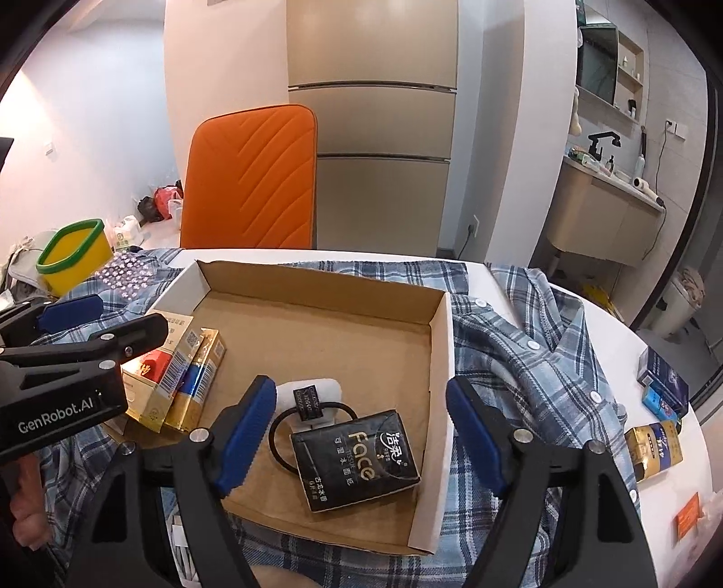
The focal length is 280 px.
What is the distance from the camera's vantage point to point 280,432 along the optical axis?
16.2 cm

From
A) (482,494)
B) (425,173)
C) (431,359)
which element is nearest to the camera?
(482,494)

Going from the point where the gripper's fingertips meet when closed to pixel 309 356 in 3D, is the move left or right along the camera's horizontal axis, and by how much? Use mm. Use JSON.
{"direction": "left", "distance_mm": 41}

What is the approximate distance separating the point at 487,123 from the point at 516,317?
1.131m

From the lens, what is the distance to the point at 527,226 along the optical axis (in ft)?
3.159

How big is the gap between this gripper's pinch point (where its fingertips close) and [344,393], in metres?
0.067

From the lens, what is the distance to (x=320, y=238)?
1006 mm

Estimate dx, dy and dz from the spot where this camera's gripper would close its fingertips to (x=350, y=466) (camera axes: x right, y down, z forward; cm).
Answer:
(-0.7, 4.9, 0.1)

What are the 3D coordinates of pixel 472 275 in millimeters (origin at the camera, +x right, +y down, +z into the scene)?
(129, -35, 303)

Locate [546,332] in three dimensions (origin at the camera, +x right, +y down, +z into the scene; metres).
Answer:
(0.179, 0.026, 0.224)

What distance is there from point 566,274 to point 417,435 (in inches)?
77.62

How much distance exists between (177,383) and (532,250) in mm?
1276

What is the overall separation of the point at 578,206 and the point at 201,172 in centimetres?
131.0

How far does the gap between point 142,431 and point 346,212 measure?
896 millimetres

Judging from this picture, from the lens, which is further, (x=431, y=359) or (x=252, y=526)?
(x=431, y=359)

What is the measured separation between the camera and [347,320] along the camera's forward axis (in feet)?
0.774

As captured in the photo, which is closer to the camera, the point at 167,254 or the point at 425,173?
the point at 167,254

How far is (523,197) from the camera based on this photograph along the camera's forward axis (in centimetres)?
88.1

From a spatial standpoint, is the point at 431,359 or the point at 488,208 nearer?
the point at 431,359

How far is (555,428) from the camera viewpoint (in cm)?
13.1

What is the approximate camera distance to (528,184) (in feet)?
2.759

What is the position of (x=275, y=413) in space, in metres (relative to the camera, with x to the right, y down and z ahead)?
(-0.052, 0.066, 0.154)

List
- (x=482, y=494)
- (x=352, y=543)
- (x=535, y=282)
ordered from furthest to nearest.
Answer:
(x=535, y=282) > (x=482, y=494) > (x=352, y=543)

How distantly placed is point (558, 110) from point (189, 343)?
3.884 feet

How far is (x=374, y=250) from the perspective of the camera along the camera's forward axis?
1031 millimetres

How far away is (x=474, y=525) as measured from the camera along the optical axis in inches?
4.65

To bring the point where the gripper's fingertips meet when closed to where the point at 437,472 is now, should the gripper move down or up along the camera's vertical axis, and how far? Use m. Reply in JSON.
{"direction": "down", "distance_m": 0.049}
